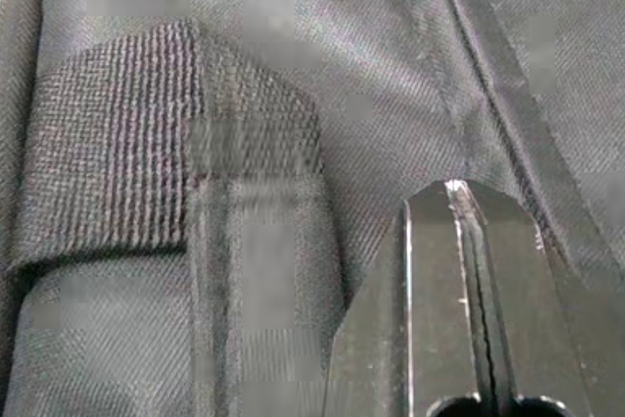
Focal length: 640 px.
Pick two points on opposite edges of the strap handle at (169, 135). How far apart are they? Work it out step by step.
True size ≈ 5.1 cm
Edges: (26, 154), (314, 116)
Apparent size = √((314 − 26)² + (154 − 116)²) = 290 px
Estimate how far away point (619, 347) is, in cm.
6.2
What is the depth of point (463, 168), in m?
0.10
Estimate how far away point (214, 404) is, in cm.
7.9
